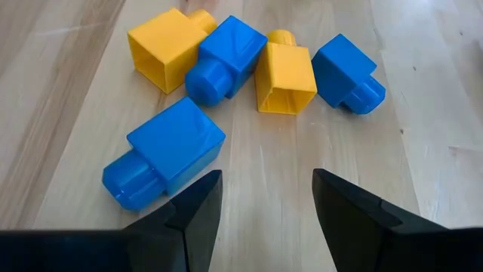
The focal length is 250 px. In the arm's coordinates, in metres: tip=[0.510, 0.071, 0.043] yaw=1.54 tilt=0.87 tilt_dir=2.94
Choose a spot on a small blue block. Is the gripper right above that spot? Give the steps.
Small blue block: pixel (176, 142)
Going straight down, the gripper lands at: (246, 202)
Gap right in the picture ≈ -0.042 m
Gap up in the picture ≈ 0.019 m
Picture right, in the arm's axes = (cos(yaw), sin(yaw)) = (cos(1.54), sin(1.54)) = (0.031, 1.000)
Picture up, in the arm's axes = (-sin(yaw), cos(yaw)) = (-1.000, 0.031)
Move = gap right × picture right + gap up × picture up = -0.042 × (0.031, 1.000) + 0.019 × (-1.000, 0.031) = (-0.020, -0.041) m
Target = tip + move = (0.510, 0.071) + (-0.020, -0.041) = (0.490, 0.030) m
Length of the move = √((-0.020)² + (-0.041)²) = 0.046 m
Lined up (within 0.02 m)? 0.046 ≥ 0.02, so no
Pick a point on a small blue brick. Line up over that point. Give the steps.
Small blue brick: pixel (232, 46)
Going straight down, the gripper lands at: (246, 202)
Gap right in the picture ≈ -0.017 m
Gap up in the picture ≈ 0.088 m
Picture right, in the arm's axes = (cos(yaw), sin(yaw)) = (cos(1.54), sin(1.54)) = (0.031, 1.000)
Picture up, in the arm's axes = (-sin(yaw), cos(yaw)) = (-1.000, 0.031)
Move = gap right × picture right + gap up × picture up = -0.017 × (0.031, 1.000) + 0.088 × (-1.000, 0.031) = (-0.089, -0.014) m
Target = tip + move = (0.510, 0.071) + (-0.089, -0.014) = (0.421, 0.057) m
Length of the move = √((-0.089)² + (-0.014)²) = 0.090 m
Lined up before moving (within 0.02 m)? 0.090 ≥ 0.02, so no
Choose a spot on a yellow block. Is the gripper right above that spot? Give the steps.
Yellow block: pixel (285, 86)
Going straight down, the gripper lands at: (246, 202)
Gap right in the picture ≈ 0.018 m
Gap up in the picture ≈ 0.064 m
Picture right, in the arm's axes = (cos(yaw), sin(yaw)) = (cos(1.54), sin(1.54)) = (0.031, 1.000)
Picture up, in the arm's axes = (-sin(yaw), cos(yaw)) = (-1.000, 0.031)
Move = gap right × picture right + gap up × picture up = 0.018 × (0.031, 1.000) + 0.064 × (-1.000, 0.031) = (-0.063, 0.020) m
Target = tip + move = (0.510, 0.071) + (-0.063, 0.020) = (0.447, 0.091) m
Length of the move = √((-0.063)² + 0.020²) = 0.066 m
Lined up (within 0.02 m)? 0.066 ≥ 0.02, so no
